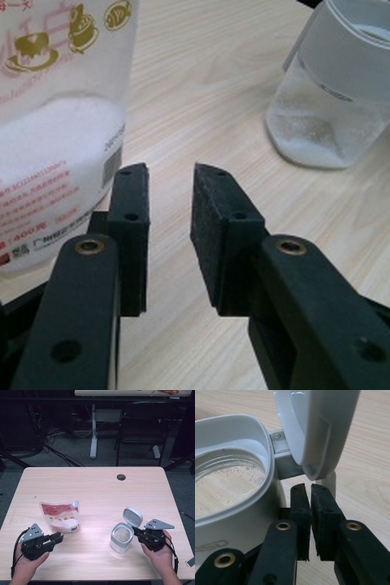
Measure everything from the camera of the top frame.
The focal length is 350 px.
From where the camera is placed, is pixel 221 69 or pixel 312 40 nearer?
pixel 312 40

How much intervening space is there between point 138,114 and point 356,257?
0.190 metres

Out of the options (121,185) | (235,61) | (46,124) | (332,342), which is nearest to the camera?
(332,342)

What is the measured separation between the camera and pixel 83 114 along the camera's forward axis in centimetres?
13.7

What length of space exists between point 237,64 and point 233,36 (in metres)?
0.061

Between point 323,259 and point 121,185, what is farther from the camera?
point 121,185

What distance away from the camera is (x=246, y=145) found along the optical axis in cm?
29.5

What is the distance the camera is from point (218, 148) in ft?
0.930

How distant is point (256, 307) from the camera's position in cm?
8.5

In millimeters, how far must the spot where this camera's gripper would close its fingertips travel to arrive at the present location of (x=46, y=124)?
58

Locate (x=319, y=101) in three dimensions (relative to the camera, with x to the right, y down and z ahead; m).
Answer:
(0.083, -0.063, 0.252)

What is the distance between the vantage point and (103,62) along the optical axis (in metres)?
0.131

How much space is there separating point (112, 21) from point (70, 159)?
5.8 centimetres

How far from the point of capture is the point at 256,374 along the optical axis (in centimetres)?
18.0

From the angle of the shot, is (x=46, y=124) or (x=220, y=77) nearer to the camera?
(x=46, y=124)

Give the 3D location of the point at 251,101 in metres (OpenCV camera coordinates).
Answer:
(0.051, -0.087, 0.339)

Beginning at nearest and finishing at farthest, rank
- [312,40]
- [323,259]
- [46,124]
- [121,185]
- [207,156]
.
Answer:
[323,259]
[121,185]
[46,124]
[312,40]
[207,156]

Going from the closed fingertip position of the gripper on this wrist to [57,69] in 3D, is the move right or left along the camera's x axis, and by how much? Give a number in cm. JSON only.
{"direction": "left", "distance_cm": 4.0}

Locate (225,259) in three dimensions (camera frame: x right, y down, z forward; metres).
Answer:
(0.007, 0.015, 0.086)

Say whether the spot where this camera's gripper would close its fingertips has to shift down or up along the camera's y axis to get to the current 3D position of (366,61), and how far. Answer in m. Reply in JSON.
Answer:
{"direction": "up", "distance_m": 0.079}

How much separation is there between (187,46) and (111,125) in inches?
10.08

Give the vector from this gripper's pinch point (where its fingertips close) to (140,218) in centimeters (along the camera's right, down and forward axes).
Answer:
(-0.7, 0.4, -2.9)

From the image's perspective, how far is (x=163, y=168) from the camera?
0.254 meters

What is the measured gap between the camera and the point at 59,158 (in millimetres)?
141

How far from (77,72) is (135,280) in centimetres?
7.9

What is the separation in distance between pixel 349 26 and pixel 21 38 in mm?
192

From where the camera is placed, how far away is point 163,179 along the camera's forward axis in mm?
247
